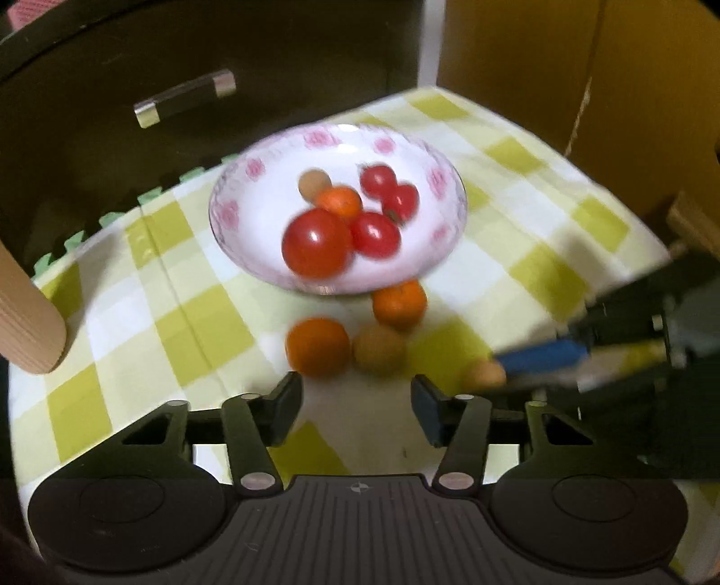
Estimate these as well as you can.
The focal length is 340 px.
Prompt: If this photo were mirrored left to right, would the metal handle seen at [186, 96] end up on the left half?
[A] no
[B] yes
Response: [A] no

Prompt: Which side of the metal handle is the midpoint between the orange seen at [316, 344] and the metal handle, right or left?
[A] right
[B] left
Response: [A] right

